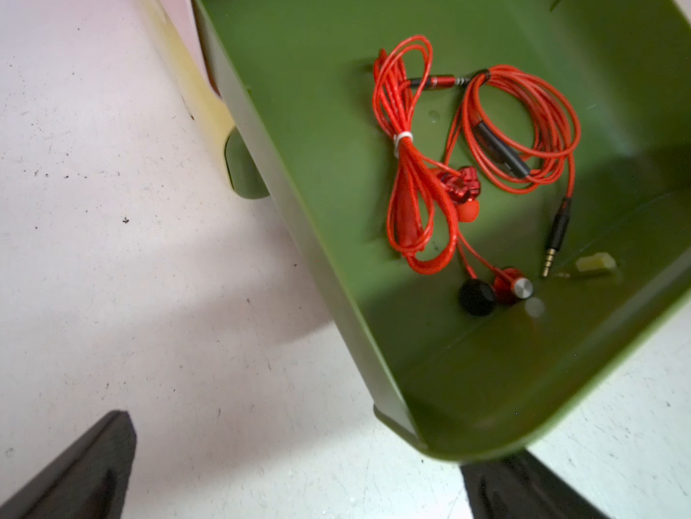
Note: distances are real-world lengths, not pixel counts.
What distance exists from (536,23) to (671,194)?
4.32 inches

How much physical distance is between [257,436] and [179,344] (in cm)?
6.4

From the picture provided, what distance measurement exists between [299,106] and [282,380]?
5.33 inches

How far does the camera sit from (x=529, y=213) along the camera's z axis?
0.175 m

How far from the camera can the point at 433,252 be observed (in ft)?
0.515

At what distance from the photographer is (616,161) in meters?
0.193

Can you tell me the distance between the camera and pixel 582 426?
210 mm

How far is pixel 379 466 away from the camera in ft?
0.589

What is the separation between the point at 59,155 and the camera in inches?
7.75

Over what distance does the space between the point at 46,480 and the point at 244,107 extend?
109 millimetres

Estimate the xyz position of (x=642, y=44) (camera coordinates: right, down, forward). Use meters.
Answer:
(0.145, -0.100, 0.177)

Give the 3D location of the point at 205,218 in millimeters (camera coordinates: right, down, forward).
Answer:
(-93, -26, 203)

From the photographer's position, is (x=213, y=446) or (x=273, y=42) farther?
(x=213, y=446)

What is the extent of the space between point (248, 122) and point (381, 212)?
71 mm

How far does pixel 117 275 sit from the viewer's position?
0.181 meters

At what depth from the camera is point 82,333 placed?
0.167 m

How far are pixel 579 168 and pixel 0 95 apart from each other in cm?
37.9

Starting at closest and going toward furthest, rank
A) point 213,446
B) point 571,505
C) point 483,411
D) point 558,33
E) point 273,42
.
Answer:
point 571,505
point 483,411
point 273,42
point 213,446
point 558,33

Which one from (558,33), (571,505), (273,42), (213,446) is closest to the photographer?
(571,505)

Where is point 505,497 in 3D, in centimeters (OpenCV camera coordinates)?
(3.7, 5.3, 8.6)

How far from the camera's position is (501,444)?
8.4 centimetres

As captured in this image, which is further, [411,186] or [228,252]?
[228,252]
